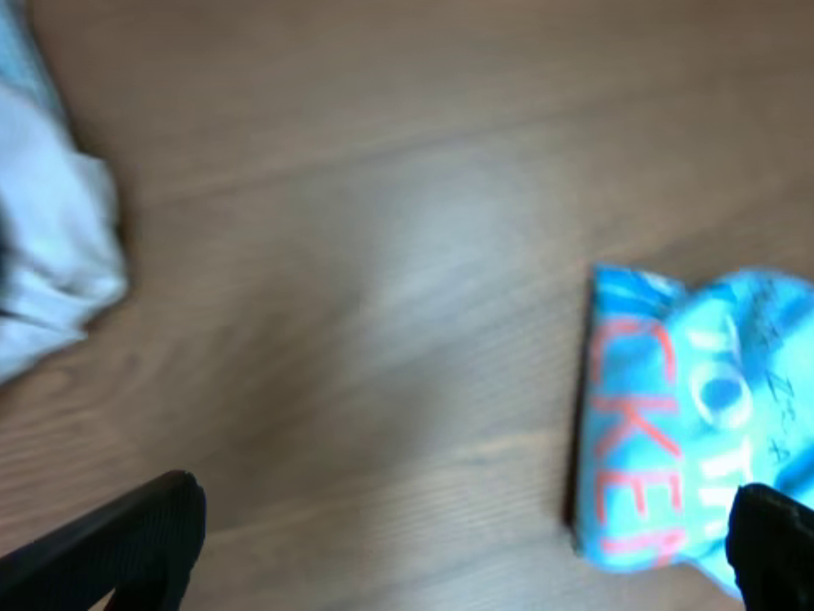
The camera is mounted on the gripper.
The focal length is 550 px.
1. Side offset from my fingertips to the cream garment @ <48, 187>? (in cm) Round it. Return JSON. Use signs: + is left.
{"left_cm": 20}
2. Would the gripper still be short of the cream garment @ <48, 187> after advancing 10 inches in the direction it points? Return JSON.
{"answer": false}
